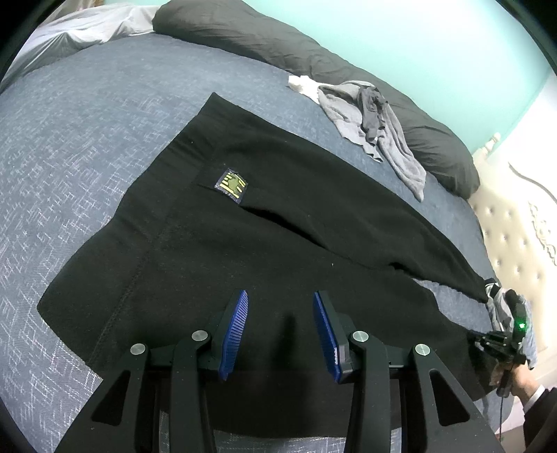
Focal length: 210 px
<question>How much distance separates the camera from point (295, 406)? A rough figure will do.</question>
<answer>around 117 mm</answer>
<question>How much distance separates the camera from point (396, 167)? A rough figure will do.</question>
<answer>around 561 mm</answer>
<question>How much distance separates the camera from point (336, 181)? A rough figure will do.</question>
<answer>around 297 mm</answer>
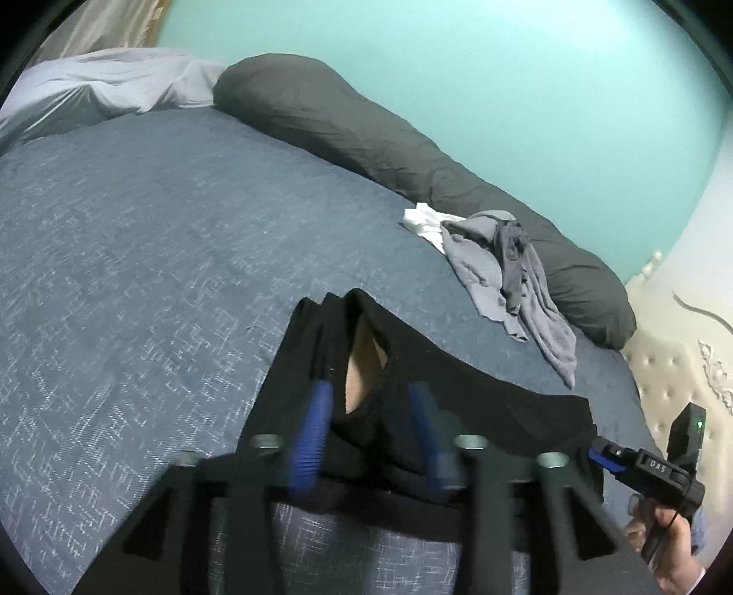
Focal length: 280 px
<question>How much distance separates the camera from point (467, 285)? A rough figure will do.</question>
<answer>around 525 mm</answer>
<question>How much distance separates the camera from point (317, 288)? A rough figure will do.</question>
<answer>around 301 mm</answer>
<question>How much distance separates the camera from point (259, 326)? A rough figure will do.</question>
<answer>around 227 mm</answer>
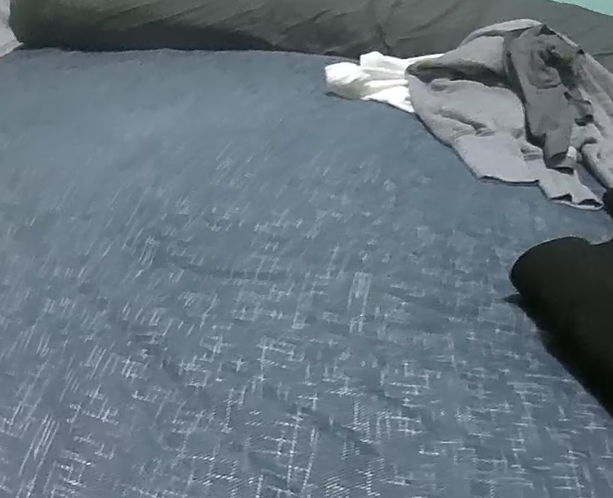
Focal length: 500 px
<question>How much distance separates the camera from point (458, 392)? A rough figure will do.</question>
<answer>around 243 mm</answer>
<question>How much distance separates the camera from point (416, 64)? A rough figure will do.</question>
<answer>around 686 mm</answer>
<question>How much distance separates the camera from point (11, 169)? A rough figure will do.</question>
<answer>around 429 mm</answer>
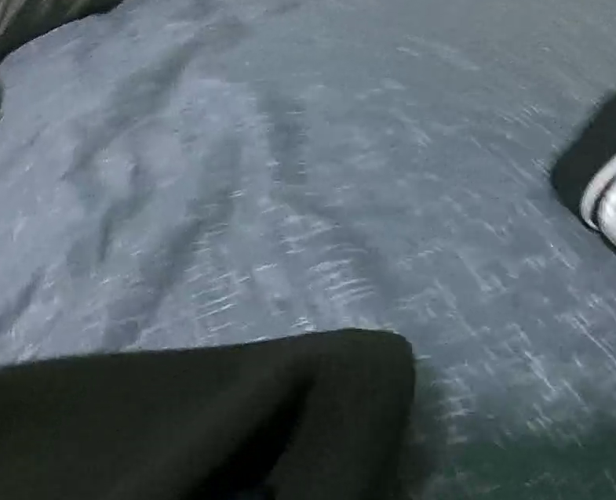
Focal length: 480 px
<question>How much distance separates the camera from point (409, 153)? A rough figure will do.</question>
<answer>around 229 mm</answer>
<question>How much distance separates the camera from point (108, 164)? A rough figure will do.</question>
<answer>around 272 mm</answer>
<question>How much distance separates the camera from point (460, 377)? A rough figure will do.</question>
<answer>around 146 mm</answer>
